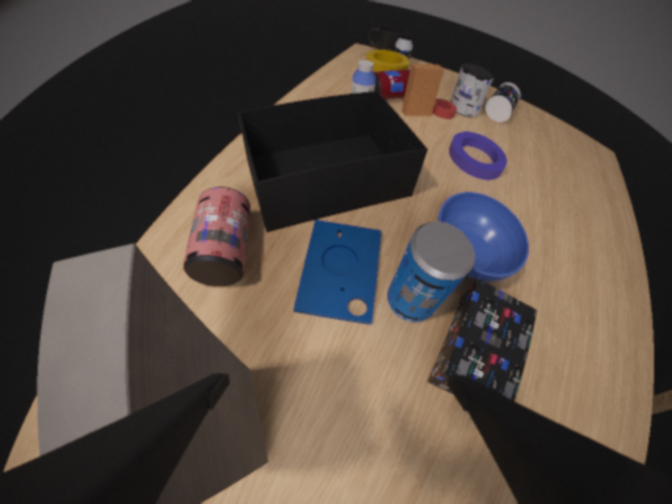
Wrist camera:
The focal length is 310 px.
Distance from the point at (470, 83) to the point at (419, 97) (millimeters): 126 millimeters
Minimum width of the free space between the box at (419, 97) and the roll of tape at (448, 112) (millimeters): 9 millimeters
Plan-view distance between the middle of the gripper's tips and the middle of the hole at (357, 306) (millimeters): 132 millimeters
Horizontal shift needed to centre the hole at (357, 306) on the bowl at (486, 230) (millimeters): 192 millimeters
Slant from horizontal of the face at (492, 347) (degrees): 0 degrees
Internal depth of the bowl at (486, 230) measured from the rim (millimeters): 49 millimeters
